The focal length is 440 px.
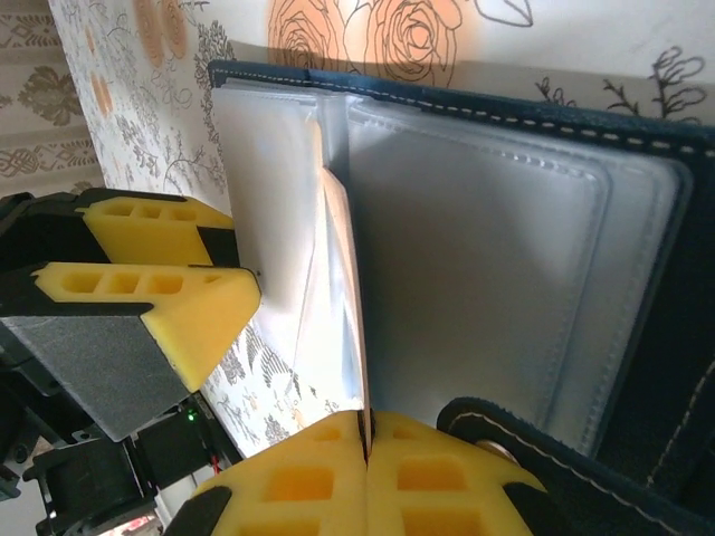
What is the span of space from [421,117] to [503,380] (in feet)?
0.181

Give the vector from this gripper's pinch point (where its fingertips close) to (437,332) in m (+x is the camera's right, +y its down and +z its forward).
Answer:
(0.017, -0.021, 0.008)

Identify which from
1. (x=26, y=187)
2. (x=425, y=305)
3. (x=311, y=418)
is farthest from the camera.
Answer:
(x=26, y=187)

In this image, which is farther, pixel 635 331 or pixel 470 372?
pixel 470 372

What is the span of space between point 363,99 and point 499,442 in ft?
0.250

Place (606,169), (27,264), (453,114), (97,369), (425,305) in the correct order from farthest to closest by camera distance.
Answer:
(27,264) → (97,369) → (425,305) → (453,114) → (606,169)

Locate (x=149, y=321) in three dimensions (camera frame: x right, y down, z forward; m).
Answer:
(-0.060, 0.015, 0.123)

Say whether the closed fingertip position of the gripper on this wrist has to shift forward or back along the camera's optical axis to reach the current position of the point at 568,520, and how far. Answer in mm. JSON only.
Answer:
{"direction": "back", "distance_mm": 40}

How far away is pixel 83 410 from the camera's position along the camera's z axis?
15.1 centimetres

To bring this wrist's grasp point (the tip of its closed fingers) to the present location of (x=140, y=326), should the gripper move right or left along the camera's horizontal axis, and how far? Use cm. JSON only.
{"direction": "left", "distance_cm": 6.4}

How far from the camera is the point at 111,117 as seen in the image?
0.370 metres

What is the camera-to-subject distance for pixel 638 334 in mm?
64

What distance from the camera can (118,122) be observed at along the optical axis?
1.149 feet

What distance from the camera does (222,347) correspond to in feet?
0.480

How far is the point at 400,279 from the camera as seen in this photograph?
0.107m

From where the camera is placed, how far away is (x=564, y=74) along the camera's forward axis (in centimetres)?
6.5

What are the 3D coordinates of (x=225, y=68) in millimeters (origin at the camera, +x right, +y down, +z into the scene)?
(-46, -68, 147)

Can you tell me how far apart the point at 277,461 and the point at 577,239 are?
0.193 ft

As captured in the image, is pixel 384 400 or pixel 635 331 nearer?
pixel 635 331

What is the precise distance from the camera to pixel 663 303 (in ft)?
0.197

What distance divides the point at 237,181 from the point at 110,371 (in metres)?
0.072

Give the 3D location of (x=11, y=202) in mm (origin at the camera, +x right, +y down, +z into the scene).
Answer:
(-141, -26, 174)

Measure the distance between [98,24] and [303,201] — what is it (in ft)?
0.922

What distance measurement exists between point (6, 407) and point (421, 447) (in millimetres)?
134

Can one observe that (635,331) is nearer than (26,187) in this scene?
Yes

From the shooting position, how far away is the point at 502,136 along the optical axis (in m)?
0.073

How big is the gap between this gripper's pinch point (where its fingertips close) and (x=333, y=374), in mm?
50
